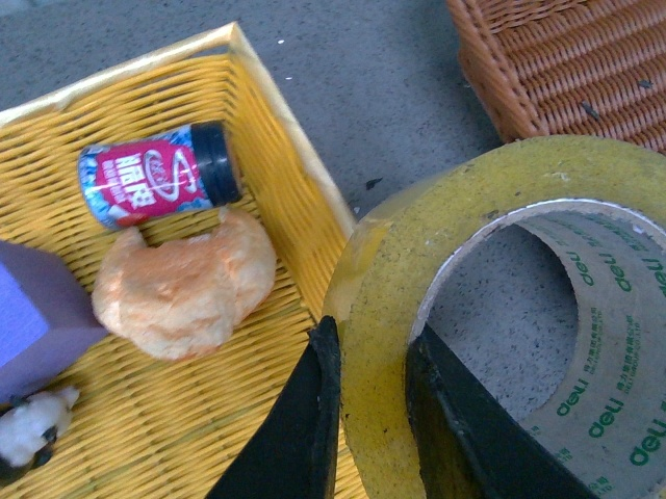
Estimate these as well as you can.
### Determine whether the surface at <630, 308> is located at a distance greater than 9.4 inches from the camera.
no

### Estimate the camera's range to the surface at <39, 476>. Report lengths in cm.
22.2

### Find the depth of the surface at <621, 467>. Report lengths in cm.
11.2

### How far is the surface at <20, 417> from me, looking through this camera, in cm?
19.5

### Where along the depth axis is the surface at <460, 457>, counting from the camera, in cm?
6.5

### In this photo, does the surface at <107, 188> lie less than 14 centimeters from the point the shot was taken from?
no

